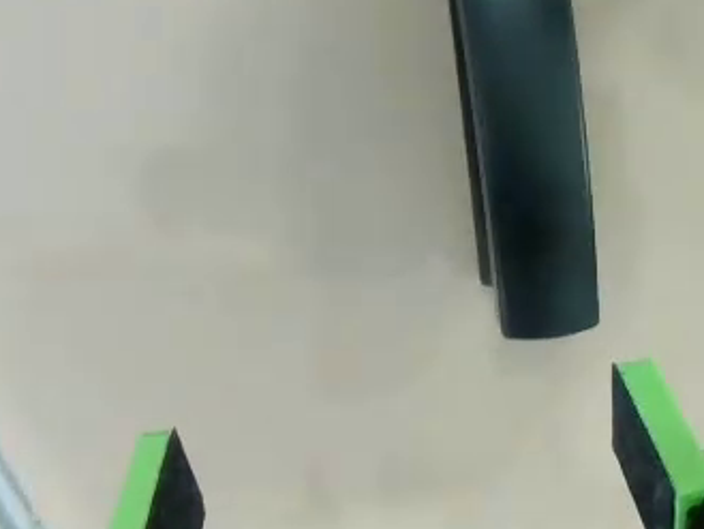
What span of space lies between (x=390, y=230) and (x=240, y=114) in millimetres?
62

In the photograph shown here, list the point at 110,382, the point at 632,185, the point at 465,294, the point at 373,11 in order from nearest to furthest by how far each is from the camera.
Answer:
the point at 373,11 → the point at 632,185 → the point at 465,294 → the point at 110,382

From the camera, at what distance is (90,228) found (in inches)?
10.40

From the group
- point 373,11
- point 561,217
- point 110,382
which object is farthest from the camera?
point 110,382

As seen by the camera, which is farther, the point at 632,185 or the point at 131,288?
the point at 131,288

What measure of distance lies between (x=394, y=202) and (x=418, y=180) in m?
0.01

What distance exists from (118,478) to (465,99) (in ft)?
0.72

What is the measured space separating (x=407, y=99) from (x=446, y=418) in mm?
125

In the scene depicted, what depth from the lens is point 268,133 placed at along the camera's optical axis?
0.24 meters

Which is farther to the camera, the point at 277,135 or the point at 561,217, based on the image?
the point at 277,135

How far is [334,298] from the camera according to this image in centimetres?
27.1

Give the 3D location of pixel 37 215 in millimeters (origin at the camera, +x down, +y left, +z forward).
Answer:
(-16, 113, 263)

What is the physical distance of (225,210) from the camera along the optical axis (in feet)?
0.84

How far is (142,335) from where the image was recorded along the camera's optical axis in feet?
0.93

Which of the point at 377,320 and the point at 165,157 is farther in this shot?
the point at 377,320

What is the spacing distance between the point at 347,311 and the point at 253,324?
34 mm

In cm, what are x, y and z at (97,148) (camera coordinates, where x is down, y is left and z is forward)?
(-3.8, 8.6, 25.0)

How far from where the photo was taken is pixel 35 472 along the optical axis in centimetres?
32.3

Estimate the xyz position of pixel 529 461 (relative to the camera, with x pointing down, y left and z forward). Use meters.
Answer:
(0.080, -0.070, 0.301)

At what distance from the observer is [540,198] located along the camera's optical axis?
0.20 metres

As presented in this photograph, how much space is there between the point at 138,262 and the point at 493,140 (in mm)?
138

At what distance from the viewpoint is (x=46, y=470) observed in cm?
32.2

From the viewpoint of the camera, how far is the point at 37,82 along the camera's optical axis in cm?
24.0
